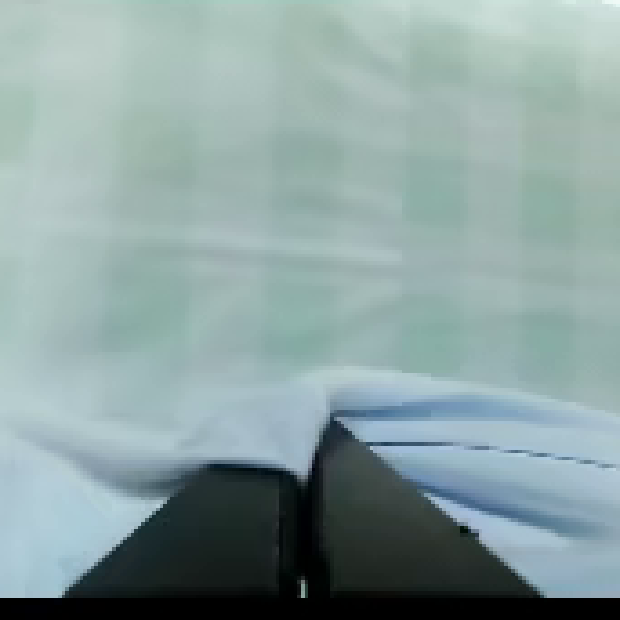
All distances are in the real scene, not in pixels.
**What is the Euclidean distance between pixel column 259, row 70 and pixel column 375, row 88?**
62 mm

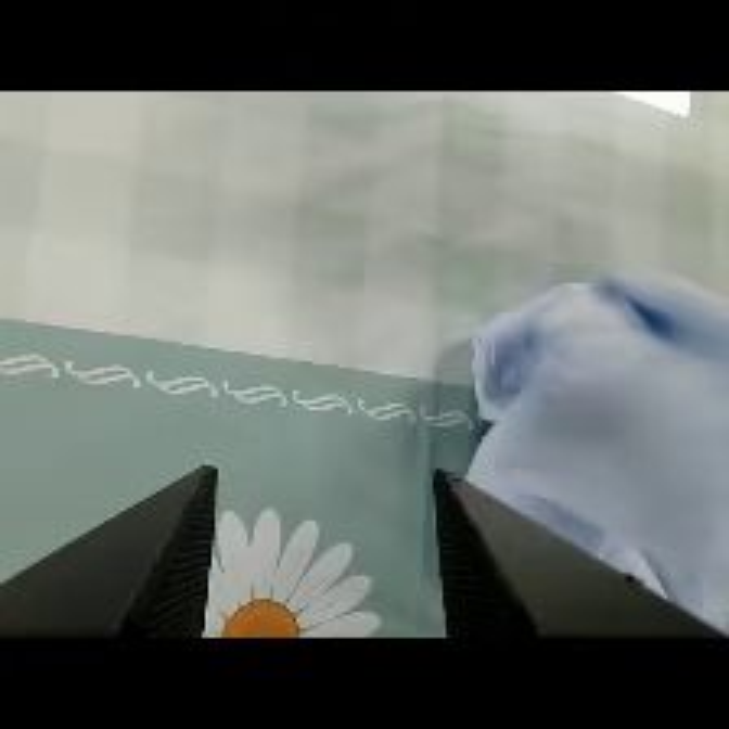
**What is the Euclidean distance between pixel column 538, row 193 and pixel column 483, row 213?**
40 mm

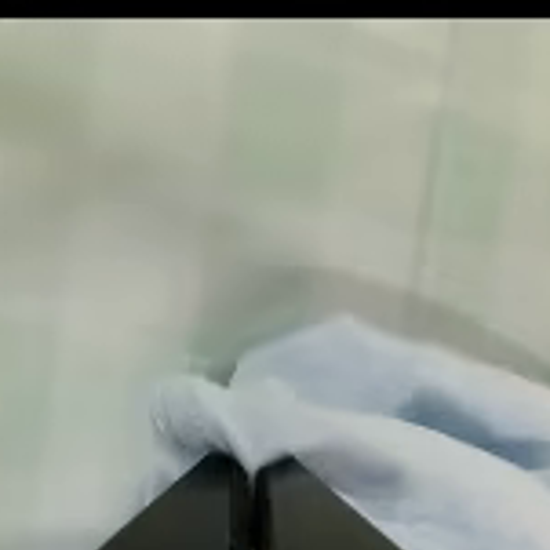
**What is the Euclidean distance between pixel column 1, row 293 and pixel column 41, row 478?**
50 mm

